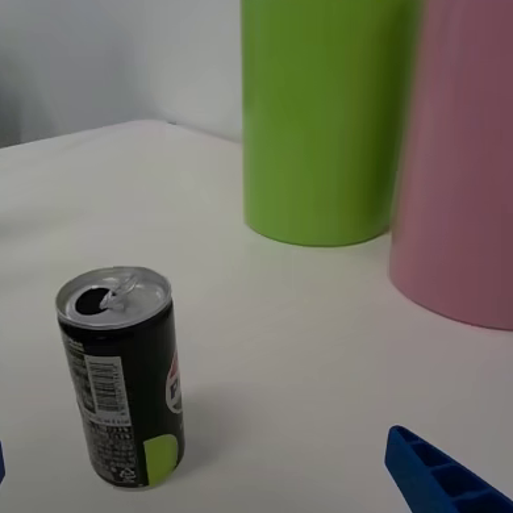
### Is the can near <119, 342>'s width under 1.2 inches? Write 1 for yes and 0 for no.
0

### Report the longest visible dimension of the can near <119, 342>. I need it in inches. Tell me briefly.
Roughly 4.4 inches.

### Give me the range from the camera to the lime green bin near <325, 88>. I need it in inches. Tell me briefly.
Approximately 16.5 inches.

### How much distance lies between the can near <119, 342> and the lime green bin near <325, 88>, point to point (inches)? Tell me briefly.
Best guess: 12.2 inches.

